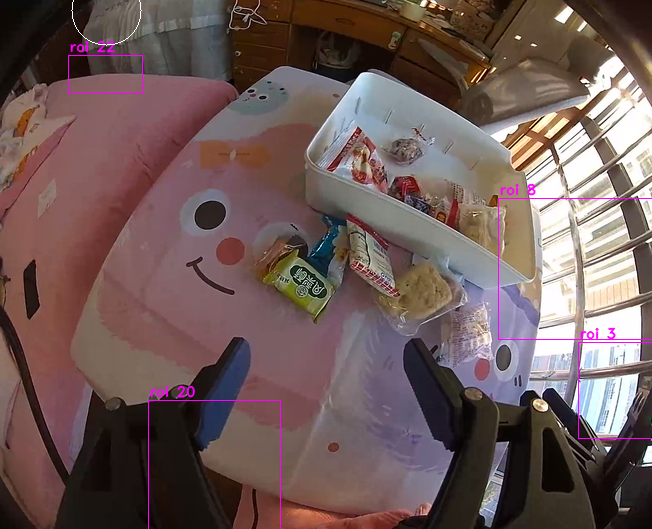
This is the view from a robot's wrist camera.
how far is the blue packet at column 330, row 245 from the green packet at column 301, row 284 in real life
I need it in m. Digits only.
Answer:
0.05
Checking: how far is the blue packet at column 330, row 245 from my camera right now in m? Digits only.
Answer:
0.28
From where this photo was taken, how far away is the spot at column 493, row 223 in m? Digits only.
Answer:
0.25
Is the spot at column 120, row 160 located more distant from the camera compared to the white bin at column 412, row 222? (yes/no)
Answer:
Yes
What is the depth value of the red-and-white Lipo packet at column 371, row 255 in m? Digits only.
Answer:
0.25
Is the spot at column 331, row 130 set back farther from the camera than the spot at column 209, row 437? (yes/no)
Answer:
Yes
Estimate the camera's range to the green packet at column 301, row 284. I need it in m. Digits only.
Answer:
0.26
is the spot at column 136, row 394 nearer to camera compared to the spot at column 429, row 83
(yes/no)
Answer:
Yes
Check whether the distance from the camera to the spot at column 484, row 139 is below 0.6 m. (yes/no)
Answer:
Yes
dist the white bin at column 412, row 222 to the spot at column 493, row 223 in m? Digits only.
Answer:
0.11
